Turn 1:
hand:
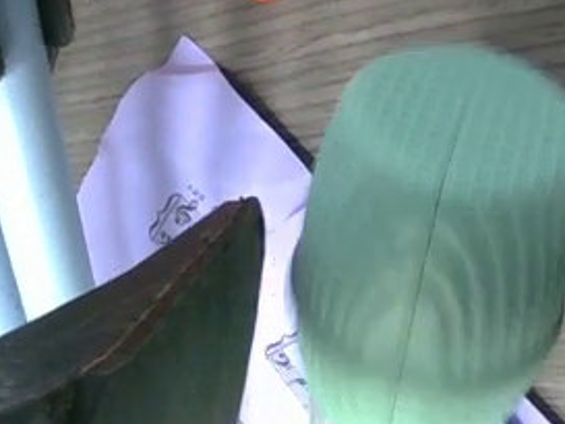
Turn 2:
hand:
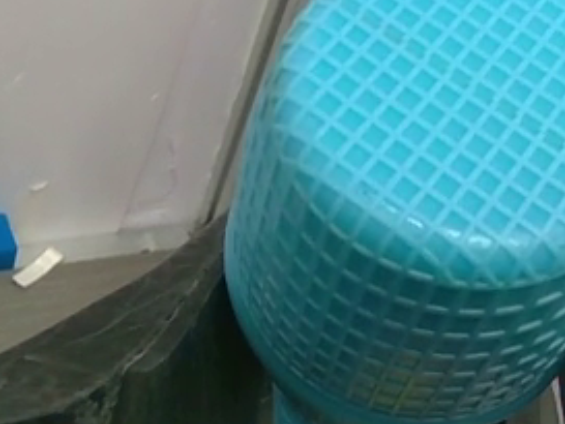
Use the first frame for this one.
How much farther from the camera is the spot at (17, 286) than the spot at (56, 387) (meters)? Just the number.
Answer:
0.108
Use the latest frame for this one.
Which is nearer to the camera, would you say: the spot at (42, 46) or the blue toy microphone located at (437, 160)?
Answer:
blue toy microphone located at (437, 160)
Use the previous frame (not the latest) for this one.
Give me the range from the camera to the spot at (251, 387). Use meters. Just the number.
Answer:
0.252
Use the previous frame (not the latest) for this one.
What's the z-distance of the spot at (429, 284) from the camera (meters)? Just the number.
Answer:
0.124
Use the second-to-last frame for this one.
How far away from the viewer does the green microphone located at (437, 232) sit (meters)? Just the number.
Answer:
0.123
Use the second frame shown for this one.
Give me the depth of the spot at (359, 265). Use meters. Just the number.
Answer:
0.082
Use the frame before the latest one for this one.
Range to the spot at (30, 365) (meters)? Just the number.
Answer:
0.088
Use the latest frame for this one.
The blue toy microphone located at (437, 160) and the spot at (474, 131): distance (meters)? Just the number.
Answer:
0.005
